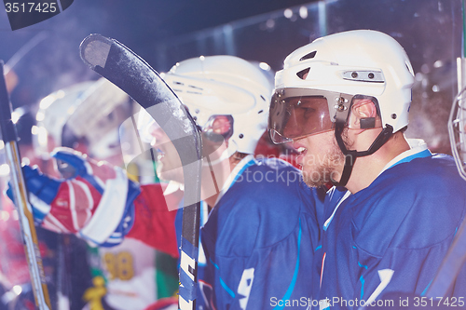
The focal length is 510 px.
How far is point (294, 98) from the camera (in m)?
0.943
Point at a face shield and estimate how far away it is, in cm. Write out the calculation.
Location: (305, 113)
Opposite edges: (268, 122), (354, 96)
Span in the image = √((354 - 268)² + (122 - 96)²) = 90 px
Physical span ≈ 16.7 cm
Depth = focal length × physical span / span in the image = 510 × 16.7 / 90 = 94.6 cm
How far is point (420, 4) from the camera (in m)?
1.060
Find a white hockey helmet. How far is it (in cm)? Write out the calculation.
Location: (341, 82)
Opposite edges: (270, 106), (410, 63)
Span in the image = √((410 - 270)² + (106 - 63)²) = 146 px
Physical span ≈ 26.7 cm
Depth = focal length × physical span / span in the image = 510 × 26.7 / 146 = 93.3 cm
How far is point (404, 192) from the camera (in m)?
0.856
